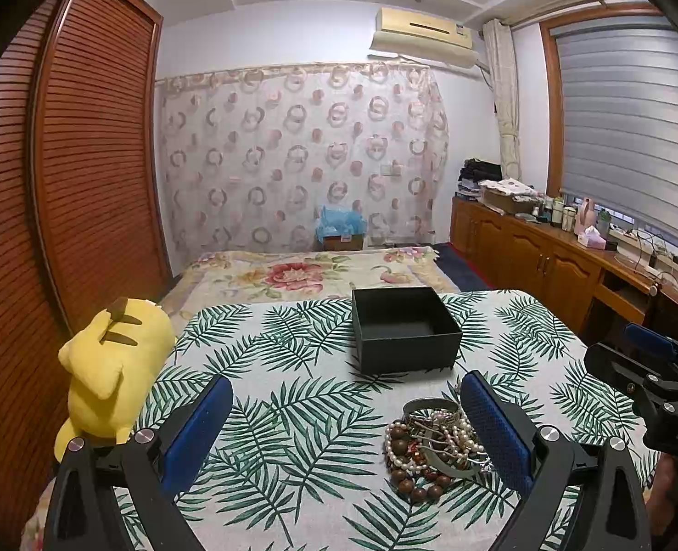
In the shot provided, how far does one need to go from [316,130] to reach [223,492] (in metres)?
2.21

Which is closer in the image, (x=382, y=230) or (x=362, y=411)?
(x=362, y=411)

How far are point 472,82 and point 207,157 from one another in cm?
232.4

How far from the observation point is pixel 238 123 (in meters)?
1.84

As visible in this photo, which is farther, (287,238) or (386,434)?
(287,238)

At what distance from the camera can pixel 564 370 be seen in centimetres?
30.5

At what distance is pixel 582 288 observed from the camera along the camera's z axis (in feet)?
3.32

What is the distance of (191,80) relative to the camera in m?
1.61

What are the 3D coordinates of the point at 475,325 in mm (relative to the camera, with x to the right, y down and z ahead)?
(228, 81, 429)

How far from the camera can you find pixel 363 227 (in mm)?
2186

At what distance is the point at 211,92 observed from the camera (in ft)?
5.55

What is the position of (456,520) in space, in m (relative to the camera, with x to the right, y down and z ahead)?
(0.100, 0.207, 0.156)

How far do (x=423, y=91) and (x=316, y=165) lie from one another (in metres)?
1.10

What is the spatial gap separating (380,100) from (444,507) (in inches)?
92.94

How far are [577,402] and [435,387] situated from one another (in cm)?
21.2

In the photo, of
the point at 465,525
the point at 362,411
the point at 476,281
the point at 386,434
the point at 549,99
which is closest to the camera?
the point at 465,525

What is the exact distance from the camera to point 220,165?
6.348 ft

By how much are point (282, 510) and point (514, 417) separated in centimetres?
21.7

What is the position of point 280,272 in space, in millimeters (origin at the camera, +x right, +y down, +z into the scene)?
(-284, -16, 1346)

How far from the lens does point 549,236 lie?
125.3cm

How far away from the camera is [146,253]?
1045mm

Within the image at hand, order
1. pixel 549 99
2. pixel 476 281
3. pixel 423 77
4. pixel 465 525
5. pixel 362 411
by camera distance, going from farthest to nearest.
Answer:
pixel 423 77, pixel 549 99, pixel 476 281, pixel 362 411, pixel 465 525
